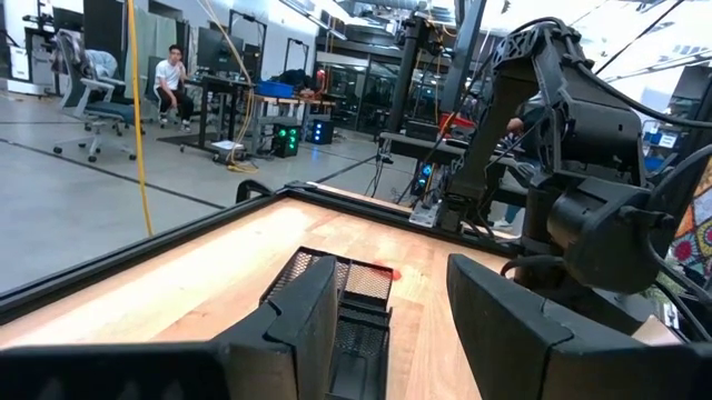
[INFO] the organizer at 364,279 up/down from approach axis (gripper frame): down 19.3 cm
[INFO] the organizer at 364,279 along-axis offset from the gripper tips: 30.3 cm
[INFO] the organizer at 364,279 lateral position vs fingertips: left 0.4 cm
